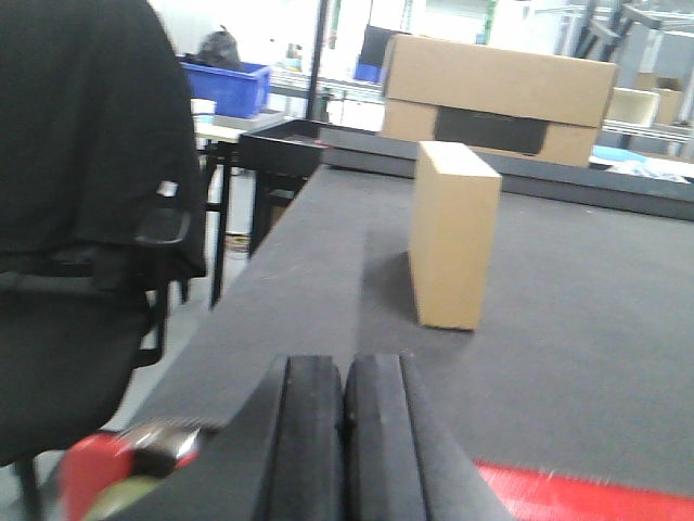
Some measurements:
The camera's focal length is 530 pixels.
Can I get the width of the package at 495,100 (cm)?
21 centimeters

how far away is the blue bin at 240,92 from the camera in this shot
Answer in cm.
183 centimeters

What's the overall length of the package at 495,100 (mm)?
474 millimeters

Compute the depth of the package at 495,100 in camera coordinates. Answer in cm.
116 centimeters

